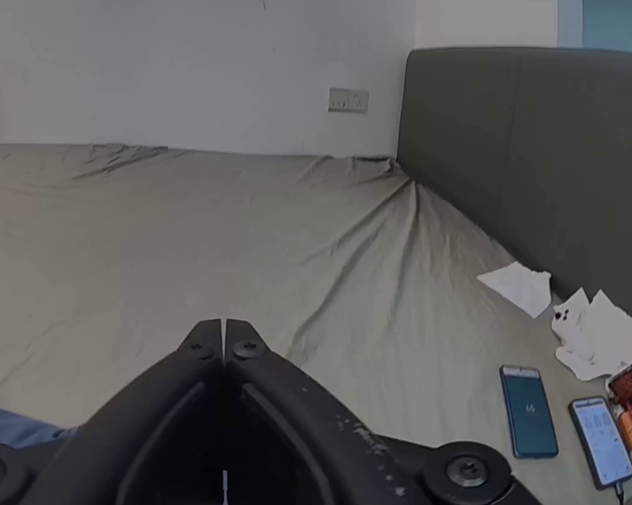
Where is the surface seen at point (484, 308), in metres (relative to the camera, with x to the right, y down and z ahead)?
(0.326, 0.120, 0.642)

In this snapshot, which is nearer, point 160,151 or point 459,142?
point 459,142

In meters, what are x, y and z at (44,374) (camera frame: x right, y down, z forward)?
(-0.335, 0.185, 0.353)

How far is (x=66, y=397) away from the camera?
1.114 feet

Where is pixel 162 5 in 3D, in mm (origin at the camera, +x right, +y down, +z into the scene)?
(-582, -979, 1051)

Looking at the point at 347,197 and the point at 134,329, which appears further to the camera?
the point at 347,197

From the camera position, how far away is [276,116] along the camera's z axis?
54.48 inches

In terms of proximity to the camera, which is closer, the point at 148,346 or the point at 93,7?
the point at 148,346

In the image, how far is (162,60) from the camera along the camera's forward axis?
3.828 feet

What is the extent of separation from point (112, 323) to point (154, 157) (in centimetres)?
94.7

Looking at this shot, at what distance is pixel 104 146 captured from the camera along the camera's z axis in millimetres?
1258

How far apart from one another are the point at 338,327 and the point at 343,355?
0.061 m

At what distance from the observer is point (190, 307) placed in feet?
1.790

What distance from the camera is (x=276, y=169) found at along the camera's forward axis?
49.70 inches

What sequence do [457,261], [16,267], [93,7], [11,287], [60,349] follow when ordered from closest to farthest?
1. [60,349]
2. [11,287]
3. [16,267]
4. [457,261]
5. [93,7]

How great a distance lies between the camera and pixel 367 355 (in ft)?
1.699

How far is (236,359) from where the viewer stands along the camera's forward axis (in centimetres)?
8.8

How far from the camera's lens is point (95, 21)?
1.012 metres

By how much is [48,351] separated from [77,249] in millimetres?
298

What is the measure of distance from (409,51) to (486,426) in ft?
4.737

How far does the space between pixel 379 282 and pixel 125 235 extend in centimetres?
55.0

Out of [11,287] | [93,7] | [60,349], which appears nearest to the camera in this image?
[60,349]

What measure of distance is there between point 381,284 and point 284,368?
0.615 m
